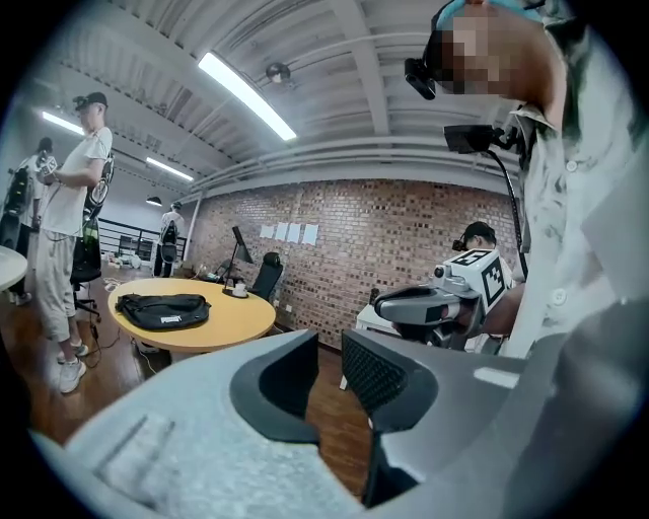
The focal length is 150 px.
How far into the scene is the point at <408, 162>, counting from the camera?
161.8 cm

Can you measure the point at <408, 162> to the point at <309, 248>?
173.7 cm

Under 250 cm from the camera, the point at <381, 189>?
Yes

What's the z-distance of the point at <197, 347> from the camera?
38.4 cm

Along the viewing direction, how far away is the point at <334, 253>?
196.1 cm

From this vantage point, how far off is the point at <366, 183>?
189.2 cm

